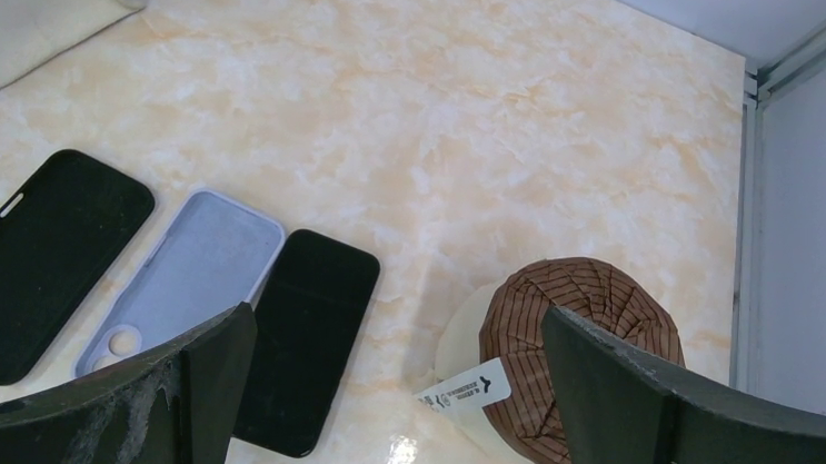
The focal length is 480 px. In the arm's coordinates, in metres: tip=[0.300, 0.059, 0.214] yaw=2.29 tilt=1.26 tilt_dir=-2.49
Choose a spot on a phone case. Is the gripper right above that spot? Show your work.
Phone case: at (32, 262)
Where the gripper would land: (345, 386)
Gap right in the picture ≈ -0.209 m
Gap up in the picture ≈ 0.071 m
Picture right, in the arm's axes = (cos(yaw), sin(yaw)) = (cos(2.29), sin(2.29)) = (-0.659, 0.752)
Picture up, in the arm's axes = (-sin(yaw), cos(yaw)) = (-0.752, -0.659)
Move = gap right × picture right + gap up × picture up = -0.209 × (-0.659, 0.752) + 0.071 × (-0.752, -0.659) = (0.084, -0.204) m
New position = tip + move = (0.300, 0.059) + (0.084, -0.204) = (0.384, -0.145) m
Distance to move = √(0.084² + (-0.204)²) = 0.221 m
Lined up (within 0.02 m)? 0.221 ≥ 0.02, so no
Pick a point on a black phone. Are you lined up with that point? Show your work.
Black phone: at (311, 307)
Where the gripper would land: (345, 386)
Gap right in the picture ≈ -0.027 m
Gap up in the picture ≈ 0.051 m
Picture right, in the arm's axes = (cos(yaw), sin(yaw)) = (cos(2.29), sin(2.29)) = (-0.659, 0.752)
Picture up, in the arm's axes = (-sin(yaw), cos(yaw)) = (-0.752, -0.659)
Move = gap right × picture right + gap up × picture up = -0.027 × (-0.659, 0.752) + 0.051 × (-0.752, -0.659) = (-0.021, -0.054) m
New position = tip + move = (0.300, 0.059) + (-0.021, -0.054) = (0.279, 0.005) m
Distance to move = √((-0.021)² + (-0.054)²) = 0.058 m
Lined up (within 0.02 m)? 0.058 ≥ 0.02, so no
